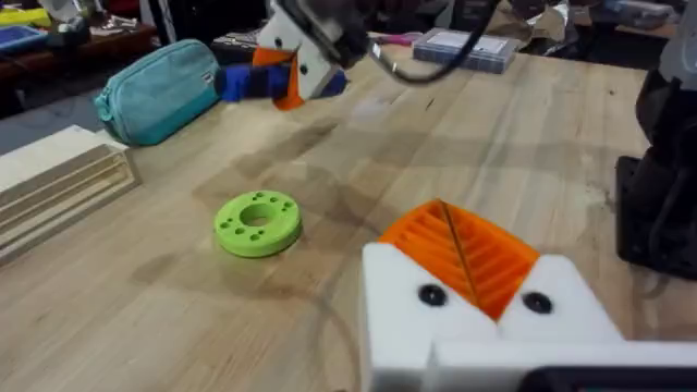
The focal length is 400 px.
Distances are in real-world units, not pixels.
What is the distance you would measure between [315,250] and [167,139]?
32.6 centimetres

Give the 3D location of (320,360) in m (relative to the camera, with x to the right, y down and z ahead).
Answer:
(-0.019, 0.125, 0.309)

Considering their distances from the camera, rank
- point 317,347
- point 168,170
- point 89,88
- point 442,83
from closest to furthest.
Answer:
1. point 317,347
2. point 168,170
3. point 442,83
4. point 89,88

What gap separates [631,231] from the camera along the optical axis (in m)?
0.407

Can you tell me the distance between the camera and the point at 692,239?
38.9 cm

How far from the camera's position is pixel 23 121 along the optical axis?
125.3cm

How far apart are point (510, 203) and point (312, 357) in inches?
11.45

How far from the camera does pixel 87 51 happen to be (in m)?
1.292

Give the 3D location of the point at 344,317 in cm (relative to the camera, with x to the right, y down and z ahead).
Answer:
(-0.1, 10.1, 34.0)

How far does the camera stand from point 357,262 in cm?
38.9

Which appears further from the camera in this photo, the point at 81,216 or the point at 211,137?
the point at 211,137

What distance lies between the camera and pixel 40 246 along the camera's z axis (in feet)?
1.349

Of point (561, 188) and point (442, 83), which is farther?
point (442, 83)

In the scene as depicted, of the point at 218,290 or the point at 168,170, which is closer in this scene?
the point at 218,290

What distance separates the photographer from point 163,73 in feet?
1.924

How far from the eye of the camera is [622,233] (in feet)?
1.340

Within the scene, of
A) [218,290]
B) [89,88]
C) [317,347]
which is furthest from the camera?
[89,88]

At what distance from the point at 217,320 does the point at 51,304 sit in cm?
15.4

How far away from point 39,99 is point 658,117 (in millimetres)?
1633

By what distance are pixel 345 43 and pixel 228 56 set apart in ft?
1.409

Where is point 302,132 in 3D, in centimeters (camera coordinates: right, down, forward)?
(-6.5, -10.2, 59.7)

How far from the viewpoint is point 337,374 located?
301 millimetres

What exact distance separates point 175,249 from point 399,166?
0.947 ft
